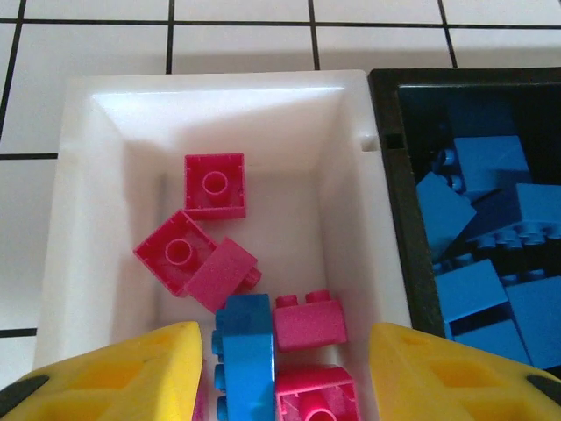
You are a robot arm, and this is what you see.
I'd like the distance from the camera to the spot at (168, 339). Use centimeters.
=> The camera is 7.9 centimeters from the spot at (168, 339).
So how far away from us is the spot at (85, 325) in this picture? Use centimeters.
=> Estimated at 12.1 centimeters.
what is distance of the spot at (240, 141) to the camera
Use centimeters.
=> It's roughly 17.5 centimeters from the lens.
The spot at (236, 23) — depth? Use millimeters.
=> It's about 243 millimeters away.
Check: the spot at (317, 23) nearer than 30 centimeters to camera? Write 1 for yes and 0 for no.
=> 1
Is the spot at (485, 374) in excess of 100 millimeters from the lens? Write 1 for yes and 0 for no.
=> 0
